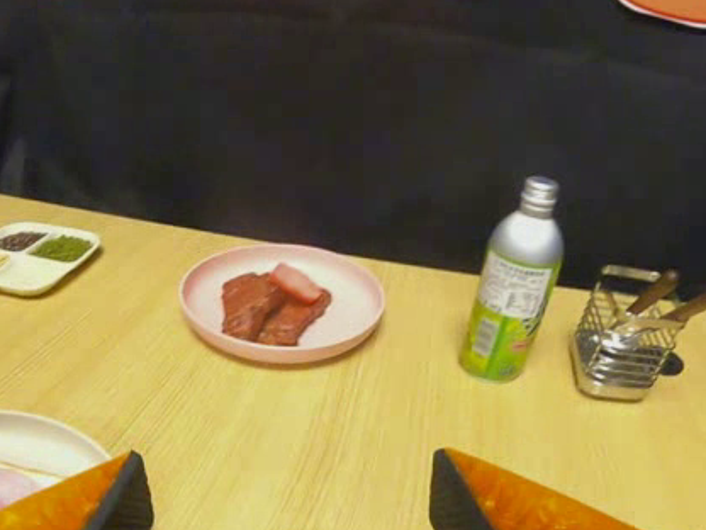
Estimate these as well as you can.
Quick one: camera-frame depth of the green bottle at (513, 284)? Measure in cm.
40.6 centimetres.
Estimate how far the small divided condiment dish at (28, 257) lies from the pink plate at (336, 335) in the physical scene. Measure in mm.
364 millimetres.
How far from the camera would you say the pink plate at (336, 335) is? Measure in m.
0.480 metres.
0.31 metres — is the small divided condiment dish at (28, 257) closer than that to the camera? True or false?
False.
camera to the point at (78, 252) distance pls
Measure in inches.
22.6 inches.
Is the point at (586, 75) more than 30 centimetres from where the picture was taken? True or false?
True.
